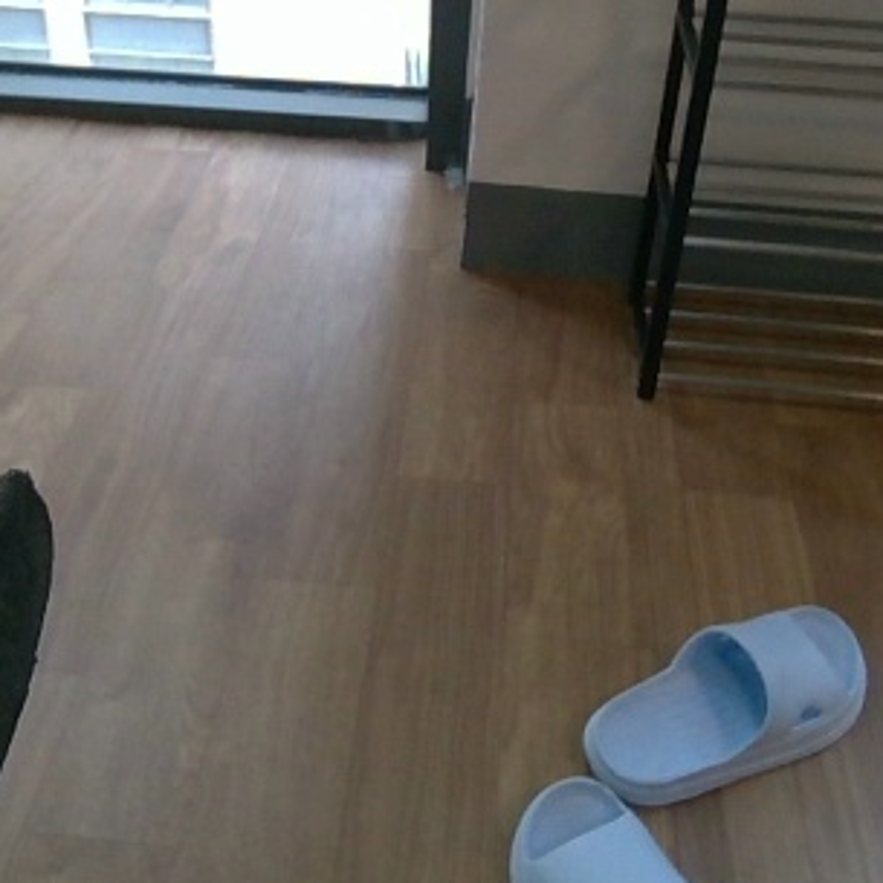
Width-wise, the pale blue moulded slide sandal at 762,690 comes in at 93 mm.
